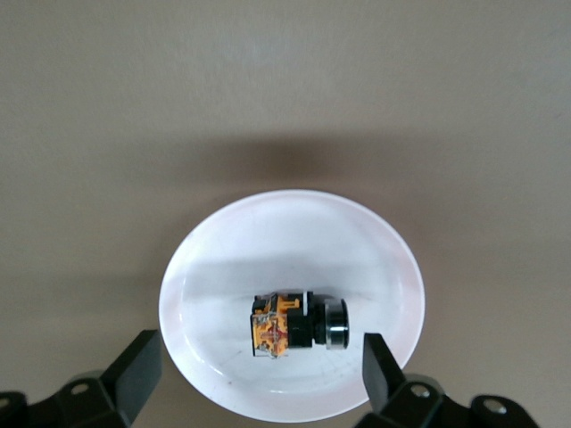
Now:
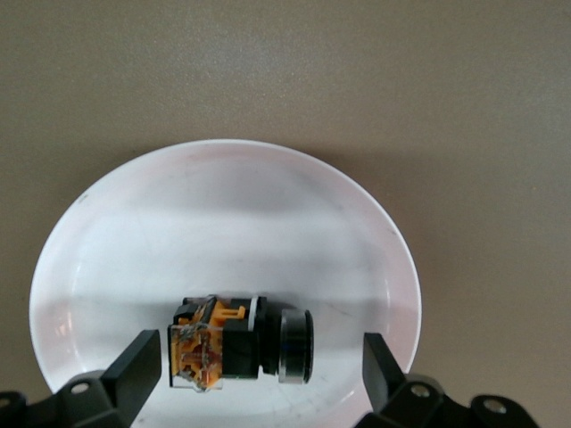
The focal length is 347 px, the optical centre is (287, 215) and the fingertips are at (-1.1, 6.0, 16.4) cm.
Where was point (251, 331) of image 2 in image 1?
[305, 316]
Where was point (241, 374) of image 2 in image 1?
[300, 345]
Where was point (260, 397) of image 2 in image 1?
[313, 361]
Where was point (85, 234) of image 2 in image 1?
[188, 258]
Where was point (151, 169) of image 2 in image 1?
[229, 213]
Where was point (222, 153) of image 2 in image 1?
[276, 198]
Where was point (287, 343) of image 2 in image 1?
[330, 322]
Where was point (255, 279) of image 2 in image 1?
[303, 279]
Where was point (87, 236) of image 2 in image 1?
[190, 259]
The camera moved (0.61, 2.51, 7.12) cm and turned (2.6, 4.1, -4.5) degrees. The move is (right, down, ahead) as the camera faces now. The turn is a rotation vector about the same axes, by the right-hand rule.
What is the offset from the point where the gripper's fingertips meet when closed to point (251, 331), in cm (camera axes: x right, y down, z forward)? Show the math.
Same point in image 1: (305, 316)
Lens distortion: small
Without the rotation = (305, 316) rotated by (-2.6, -4.1, 4.5) degrees = (272, 333)
Shift in x = 272 − 251 = 21 px
Pixels from centre = 272 − 287 = -15 px
Depth = (focal length × move right − pixels from centre × move ahead) ÷ shift = (347 × 0.61 − (-15) × 7.12) ÷ 21 = (211.67 − (-106.8)) ÷ 21 = 318.47 ÷ 21 = 15.2 cm
Right of the camera = (x − centre x) × depth ÷ focal length = (251 − 287) × 15.2 ÷ 347 = -1.6 cm
Down from the camera = (y − centre y) × depth ÷ focal length = (331 − 215) × 15.2 ÷ 347 = 5.1 cm
Offset = (right, down, depth) − fingertips = (-1.6, 5.1, 15.2) − (-1.1, 6.0, 16.4) = (-0.5, -0.9, -1.2) cm
Between the fingers? yes
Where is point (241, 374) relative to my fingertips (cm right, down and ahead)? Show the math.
Same point in image 1: (300, 345)
Lens distortion: small
Without the rotation = (300, 345) rotated by (-2.6, -4.1, 4.5) degrees = (264, 363)
Shift in x = 264 − 241 = 23 px
Pixels from centre = 264 − 287 = -23 px
Depth = (focal length × move right − pixels from centre × move ahead) ÷ shift = (347 × 0.61 − (-23) × 7.12) ÷ 23 = (211.67 − (-163.76)) ÷ 23 = 375.43 ÷ 23 = 16.3 cm
Right of the camera = (x − centre x) × depth ÷ focal length = (241 − 287) × 16.3 ÷ 347 = -2.2 cm
Down from the camera = (y − centre y) × depth ÷ focal length = (374 − 215) × 16.3 ÷ 347 = 7.5 cm
Offset = (right, down, depth) − fingertips = (-2.2, 7.5, 16.3) − (-1.1, 6.0, 16.4) = (-1.1, 1.5, -0.1) cm
Between the fingers? maybe
